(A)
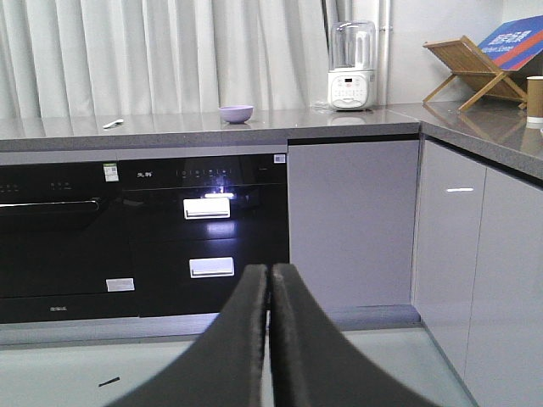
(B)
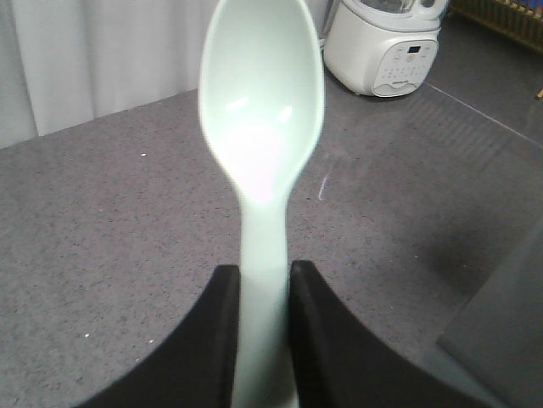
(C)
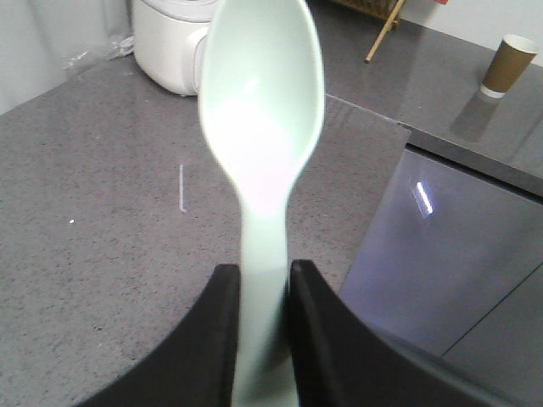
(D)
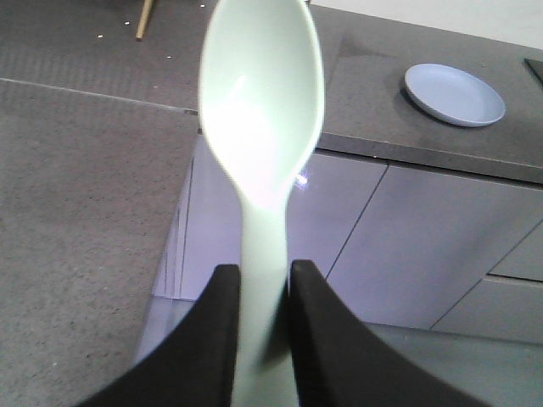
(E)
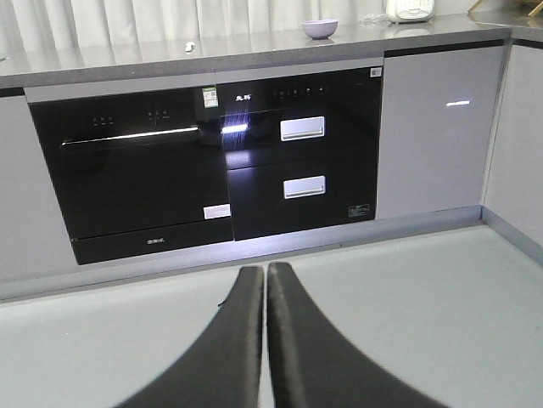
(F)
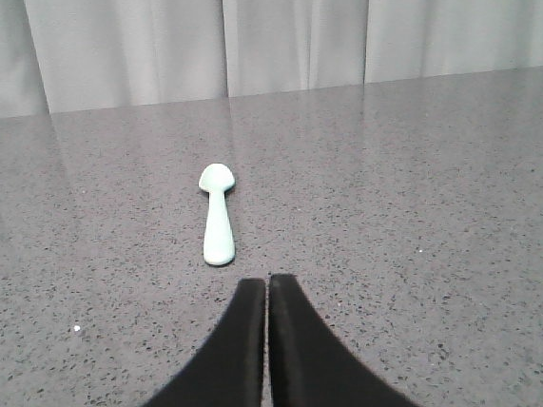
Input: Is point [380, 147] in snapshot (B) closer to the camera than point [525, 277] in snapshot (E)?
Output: Yes.
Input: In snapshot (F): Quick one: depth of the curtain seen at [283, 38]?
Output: 0.73 m.
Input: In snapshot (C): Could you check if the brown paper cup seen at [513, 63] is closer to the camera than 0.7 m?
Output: No.
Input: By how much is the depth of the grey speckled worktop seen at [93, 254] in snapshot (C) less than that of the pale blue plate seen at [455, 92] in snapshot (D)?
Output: 0.43 m.
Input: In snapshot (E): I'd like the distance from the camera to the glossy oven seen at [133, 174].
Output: 1.44 m.
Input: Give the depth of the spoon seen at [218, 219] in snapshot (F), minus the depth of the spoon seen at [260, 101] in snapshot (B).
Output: 0.20 m.
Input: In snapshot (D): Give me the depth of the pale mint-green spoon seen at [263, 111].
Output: 0.15 m.
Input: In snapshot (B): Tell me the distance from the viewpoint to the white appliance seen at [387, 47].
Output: 0.84 m.
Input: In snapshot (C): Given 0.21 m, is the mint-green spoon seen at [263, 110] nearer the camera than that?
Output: Yes.
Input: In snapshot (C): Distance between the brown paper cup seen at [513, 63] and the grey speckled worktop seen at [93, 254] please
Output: 0.96 m.
